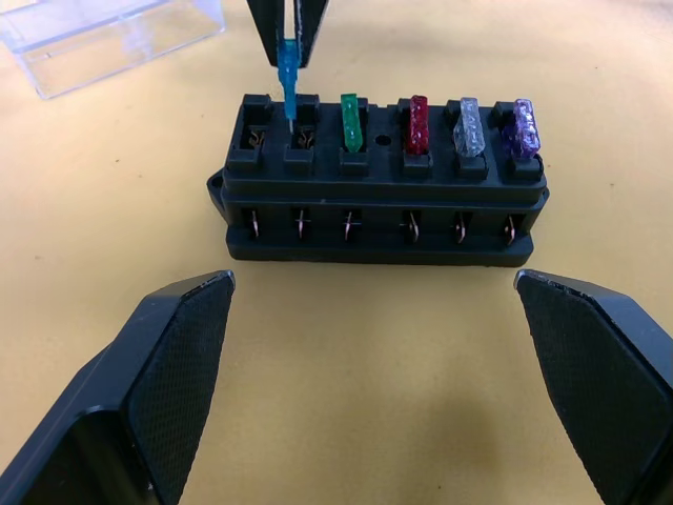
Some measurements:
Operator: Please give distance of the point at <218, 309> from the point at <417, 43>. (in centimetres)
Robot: 17.6
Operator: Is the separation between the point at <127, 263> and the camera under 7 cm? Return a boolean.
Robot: False
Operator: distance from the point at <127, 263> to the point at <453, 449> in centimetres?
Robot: 11.0
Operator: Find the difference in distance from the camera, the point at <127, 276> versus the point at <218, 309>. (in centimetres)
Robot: 3.9
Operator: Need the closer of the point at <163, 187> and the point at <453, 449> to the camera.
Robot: point at <453, 449>
